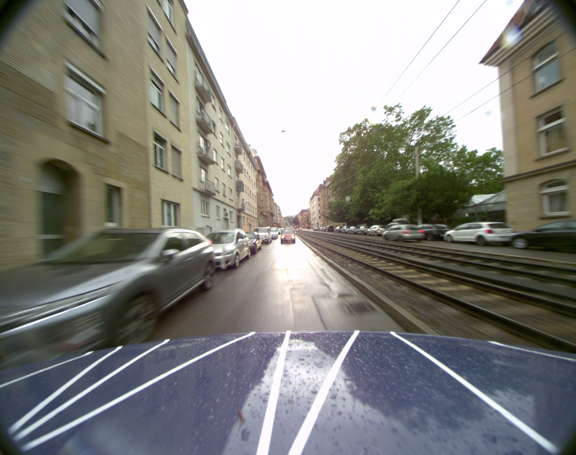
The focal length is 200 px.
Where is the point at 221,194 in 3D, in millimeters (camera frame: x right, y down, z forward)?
(-6936, -3586, 20653)

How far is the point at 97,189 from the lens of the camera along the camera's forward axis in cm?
715

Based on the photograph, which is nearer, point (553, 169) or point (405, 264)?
point (405, 264)

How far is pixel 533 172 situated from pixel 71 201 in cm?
2440

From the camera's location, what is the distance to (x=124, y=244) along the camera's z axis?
339 cm

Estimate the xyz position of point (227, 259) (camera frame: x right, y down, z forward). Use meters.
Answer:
(-2.32, 1.12, 7.55)

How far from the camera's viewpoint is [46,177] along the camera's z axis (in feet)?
20.1

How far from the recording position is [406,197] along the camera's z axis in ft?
81.9

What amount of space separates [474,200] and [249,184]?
3083cm

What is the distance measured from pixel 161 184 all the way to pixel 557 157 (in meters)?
23.1

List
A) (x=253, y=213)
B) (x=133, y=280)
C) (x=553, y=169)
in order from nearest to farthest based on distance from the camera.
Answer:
(x=133, y=280) < (x=553, y=169) < (x=253, y=213)

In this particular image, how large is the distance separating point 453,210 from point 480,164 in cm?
3616

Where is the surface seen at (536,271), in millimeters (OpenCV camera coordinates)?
(8148, 1378, 6655)

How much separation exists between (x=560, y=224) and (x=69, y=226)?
78.8ft

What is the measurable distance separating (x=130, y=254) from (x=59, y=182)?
517 centimetres

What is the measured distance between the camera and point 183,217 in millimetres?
12999

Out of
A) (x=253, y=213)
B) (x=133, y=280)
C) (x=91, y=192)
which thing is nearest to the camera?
(x=133, y=280)

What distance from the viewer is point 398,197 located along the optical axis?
25.0 meters

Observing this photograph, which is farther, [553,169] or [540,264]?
[553,169]

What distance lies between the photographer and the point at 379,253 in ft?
41.1

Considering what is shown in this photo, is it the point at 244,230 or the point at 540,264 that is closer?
the point at 540,264

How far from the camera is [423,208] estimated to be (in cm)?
2359

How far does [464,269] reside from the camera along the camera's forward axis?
6.91m
